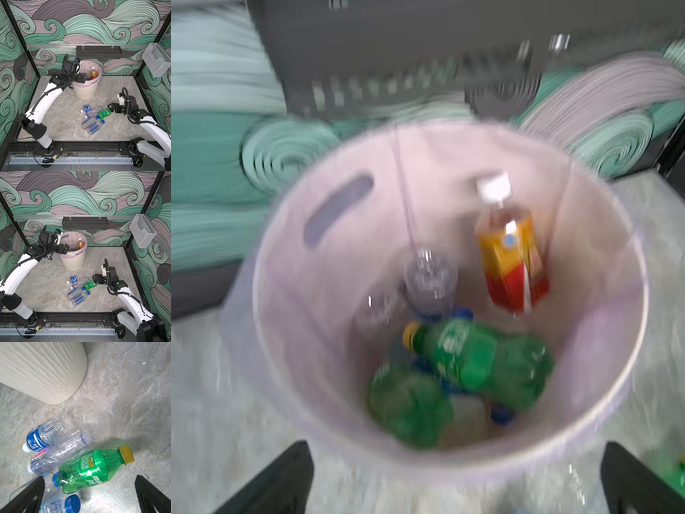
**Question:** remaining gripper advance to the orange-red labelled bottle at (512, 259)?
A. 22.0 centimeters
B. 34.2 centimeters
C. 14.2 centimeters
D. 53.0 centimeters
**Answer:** A. 22.0 centimeters

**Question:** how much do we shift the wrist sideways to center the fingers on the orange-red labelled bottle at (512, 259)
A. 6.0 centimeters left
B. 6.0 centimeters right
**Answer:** B. 6.0 centimeters right

